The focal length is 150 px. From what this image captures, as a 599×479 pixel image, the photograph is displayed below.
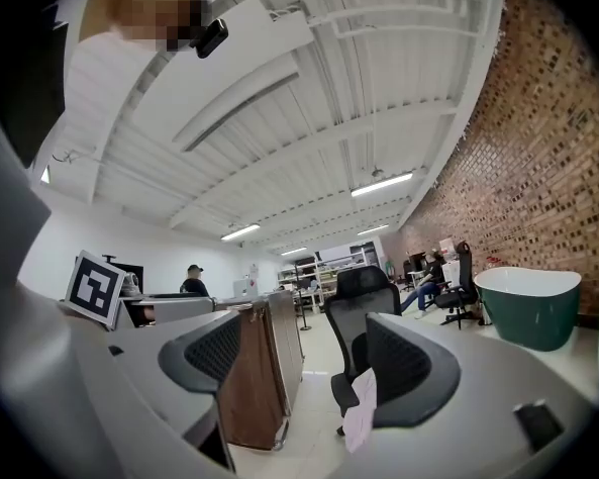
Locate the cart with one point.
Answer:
[263, 378]

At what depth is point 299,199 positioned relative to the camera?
3.368 m

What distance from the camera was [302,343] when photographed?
2628 millimetres

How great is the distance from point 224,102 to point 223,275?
168.07 inches

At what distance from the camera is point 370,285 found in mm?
903

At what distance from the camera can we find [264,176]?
2435 mm

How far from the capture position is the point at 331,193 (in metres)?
3.347

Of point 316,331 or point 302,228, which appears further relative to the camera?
point 302,228

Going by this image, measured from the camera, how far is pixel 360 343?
78.1cm

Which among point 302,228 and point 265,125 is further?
point 302,228

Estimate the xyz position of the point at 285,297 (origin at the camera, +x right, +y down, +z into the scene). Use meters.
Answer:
(-0.138, 0.564, 1.428)

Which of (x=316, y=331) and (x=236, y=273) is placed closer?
(x=316, y=331)

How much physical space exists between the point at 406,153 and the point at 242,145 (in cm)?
277.6

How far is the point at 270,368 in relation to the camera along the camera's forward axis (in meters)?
0.770

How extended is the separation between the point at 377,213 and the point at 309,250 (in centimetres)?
271.1

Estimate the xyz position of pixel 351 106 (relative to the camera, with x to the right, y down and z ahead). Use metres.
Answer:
(0.612, -1.594, 1.424)

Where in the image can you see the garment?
(361, 411)

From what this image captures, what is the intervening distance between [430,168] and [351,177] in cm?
173.0

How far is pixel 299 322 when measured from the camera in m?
4.097
